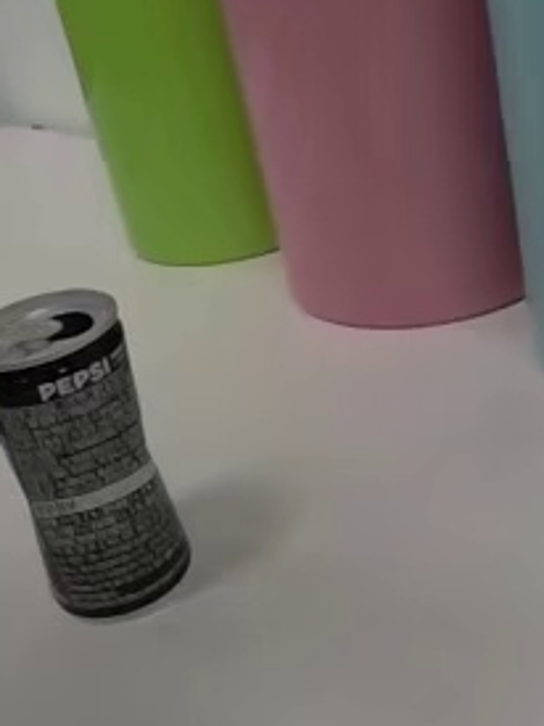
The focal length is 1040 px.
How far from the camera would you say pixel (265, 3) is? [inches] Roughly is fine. 18
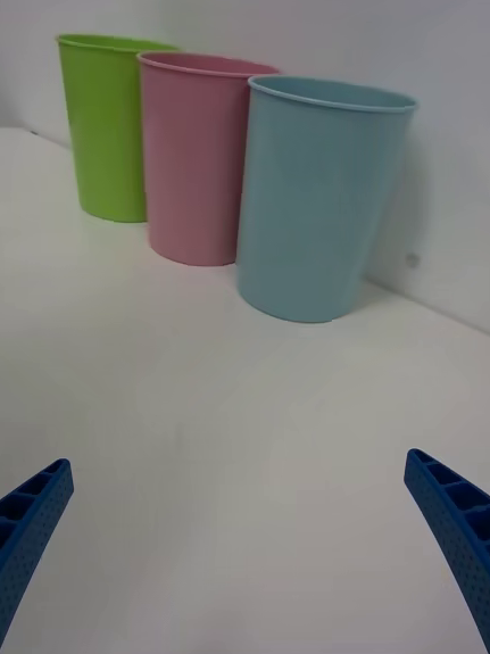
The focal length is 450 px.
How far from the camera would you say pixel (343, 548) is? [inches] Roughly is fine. 11
